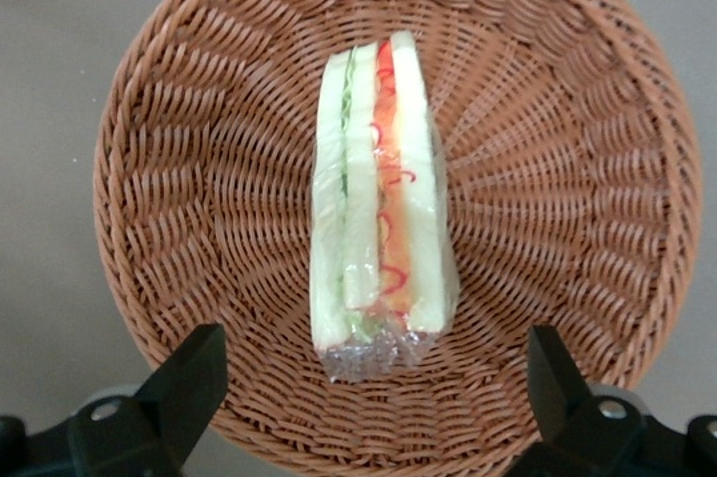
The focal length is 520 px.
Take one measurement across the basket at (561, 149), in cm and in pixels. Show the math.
True span ≈ 29.0 cm
Edge pixels: (93, 189), (701, 189)
Span in pixels = 701 - 93 = 608 px
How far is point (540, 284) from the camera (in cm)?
28.8
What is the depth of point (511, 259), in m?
0.285
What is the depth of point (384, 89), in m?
0.219
